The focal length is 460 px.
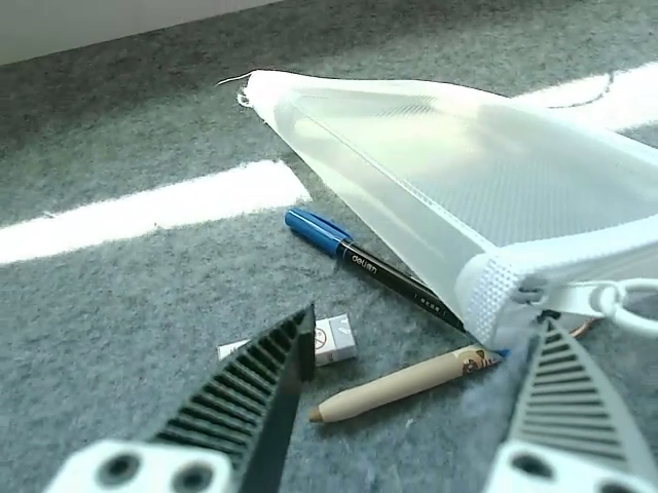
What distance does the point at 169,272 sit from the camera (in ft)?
0.826

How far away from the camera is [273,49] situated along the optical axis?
371 mm

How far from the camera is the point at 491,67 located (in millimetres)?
329

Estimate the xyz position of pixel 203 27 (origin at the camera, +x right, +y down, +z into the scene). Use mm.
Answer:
(-109, -190, 404)

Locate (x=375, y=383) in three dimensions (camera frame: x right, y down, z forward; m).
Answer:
(0.020, 0.058, 0.197)

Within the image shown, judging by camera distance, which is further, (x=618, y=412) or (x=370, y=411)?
(x=370, y=411)

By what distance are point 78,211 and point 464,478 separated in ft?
0.843

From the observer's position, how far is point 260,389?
98 millimetres

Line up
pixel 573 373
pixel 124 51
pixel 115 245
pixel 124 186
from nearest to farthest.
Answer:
pixel 573 373, pixel 115 245, pixel 124 186, pixel 124 51

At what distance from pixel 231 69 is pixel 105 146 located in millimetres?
112

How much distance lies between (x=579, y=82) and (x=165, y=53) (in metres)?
0.314

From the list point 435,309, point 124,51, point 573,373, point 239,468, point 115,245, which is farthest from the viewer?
point 124,51

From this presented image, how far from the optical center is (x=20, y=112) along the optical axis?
0.356 m

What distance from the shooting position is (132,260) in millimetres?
260

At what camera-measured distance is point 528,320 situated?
132 mm

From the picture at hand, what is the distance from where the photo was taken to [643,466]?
0.071m

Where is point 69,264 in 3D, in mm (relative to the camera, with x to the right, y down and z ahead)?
(-146, 10, 262)

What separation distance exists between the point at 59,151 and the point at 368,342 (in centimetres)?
25.6

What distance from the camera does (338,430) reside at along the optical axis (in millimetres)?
194

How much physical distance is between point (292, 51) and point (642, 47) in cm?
25.3

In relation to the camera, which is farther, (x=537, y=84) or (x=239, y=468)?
(x=537, y=84)

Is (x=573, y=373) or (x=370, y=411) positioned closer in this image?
(x=573, y=373)

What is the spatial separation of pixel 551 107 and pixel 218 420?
11.50 inches
